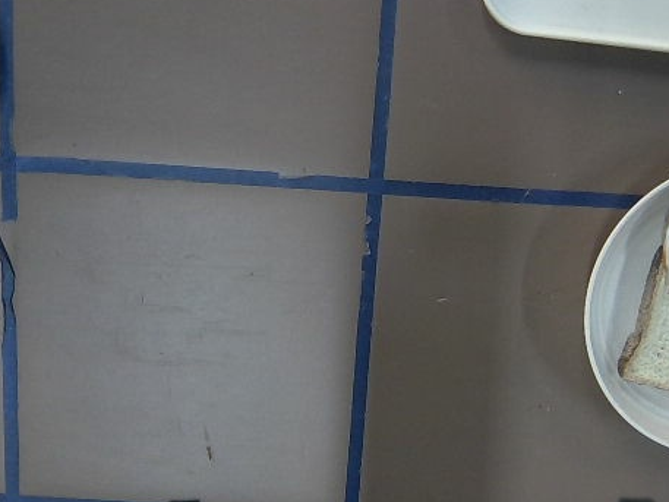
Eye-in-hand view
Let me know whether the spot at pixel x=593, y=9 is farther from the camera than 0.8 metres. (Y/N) N
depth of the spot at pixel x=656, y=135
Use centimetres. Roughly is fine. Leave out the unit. 44
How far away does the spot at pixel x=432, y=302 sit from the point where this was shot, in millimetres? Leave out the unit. 457
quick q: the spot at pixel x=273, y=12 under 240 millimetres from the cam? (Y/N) N
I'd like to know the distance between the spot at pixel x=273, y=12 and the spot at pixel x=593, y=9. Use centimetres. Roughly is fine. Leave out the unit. 20
